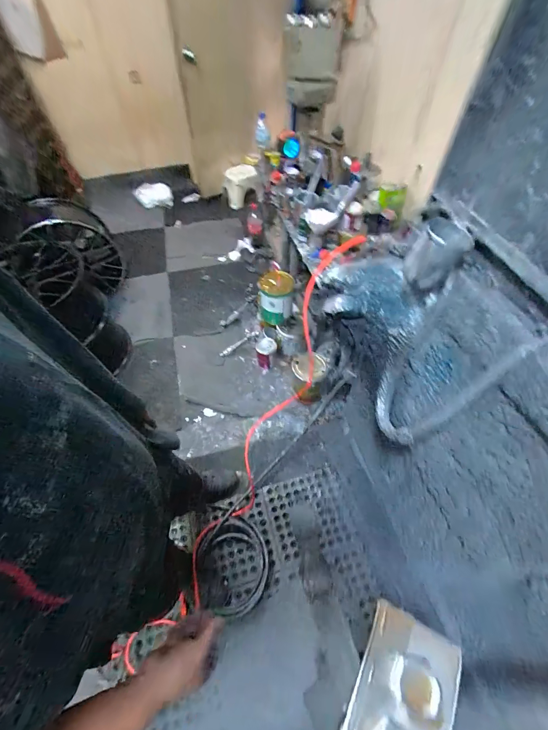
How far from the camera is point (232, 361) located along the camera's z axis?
1647mm

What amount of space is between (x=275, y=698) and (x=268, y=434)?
2.741ft

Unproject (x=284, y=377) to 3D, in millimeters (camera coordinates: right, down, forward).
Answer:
(53, 68, 1613)

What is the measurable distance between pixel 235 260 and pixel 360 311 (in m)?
1.552

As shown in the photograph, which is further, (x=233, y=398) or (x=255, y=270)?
(x=255, y=270)

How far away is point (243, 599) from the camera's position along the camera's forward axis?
1048mm

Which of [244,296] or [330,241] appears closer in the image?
[330,241]

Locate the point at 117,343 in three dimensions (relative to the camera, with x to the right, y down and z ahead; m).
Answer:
(-0.835, -0.117, 1.628)

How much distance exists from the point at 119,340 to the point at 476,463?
1.630 metres

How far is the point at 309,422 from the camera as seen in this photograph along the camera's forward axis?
1.368m

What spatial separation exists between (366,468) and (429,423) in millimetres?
571

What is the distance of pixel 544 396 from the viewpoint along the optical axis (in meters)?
0.478

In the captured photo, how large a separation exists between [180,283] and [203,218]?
0.944 meters

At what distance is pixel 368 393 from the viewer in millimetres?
1259

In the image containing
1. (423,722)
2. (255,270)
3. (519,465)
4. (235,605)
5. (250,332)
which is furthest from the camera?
(255,270)

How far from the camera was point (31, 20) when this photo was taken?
67.17 inches

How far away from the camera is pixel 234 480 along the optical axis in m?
1.292

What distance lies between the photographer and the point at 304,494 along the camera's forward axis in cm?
125.0

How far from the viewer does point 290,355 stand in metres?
1.522

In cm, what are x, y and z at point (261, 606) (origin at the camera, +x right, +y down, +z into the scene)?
(-4.2, 82.8, 104.6)

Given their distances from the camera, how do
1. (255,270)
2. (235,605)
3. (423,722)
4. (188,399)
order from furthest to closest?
(255,270) > (188,399) > (235,605) > (423,722)

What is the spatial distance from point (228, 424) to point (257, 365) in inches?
15.06

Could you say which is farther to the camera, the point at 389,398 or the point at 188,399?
the point at 188,399
